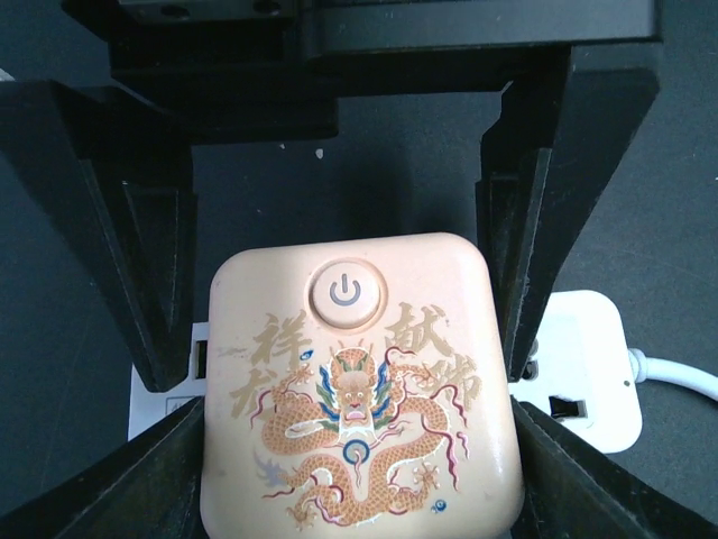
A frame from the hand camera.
How far does the hand have to reach forward to get level with the white power strip @ 585,373? Reply in plain English. In the gripper's forward direction, the gap from the tips to the white power strip @ 585,373 measures 36 millimetres.
The power button @ 344,291 — depth? Reply in plain English. The power button @ 344,291 sits 85 millimetres from the camera.
How far laterally do the gripper fingers have to travel to be aligned with the power button @ 344,291? Reply in plain English. Compared with the fingertips, the power button @ 344,291 sits off to the side by 4 millimetres left.
Where is the power button @ 344,291 vertically relative to where my hand is pointing, in the wrist camera image? Reply in plain English. The up/down offset of the power button @ 344,291 from the tool axis, in the tool frame, is 31 millimetres up.
What lateral offset do the fingertips have to make up to be aligned with the white power strip @ 585,373? Reply in plain English. Taken left-right from the claw, the white power strip @ 585,373 is located 68 millimetres right.
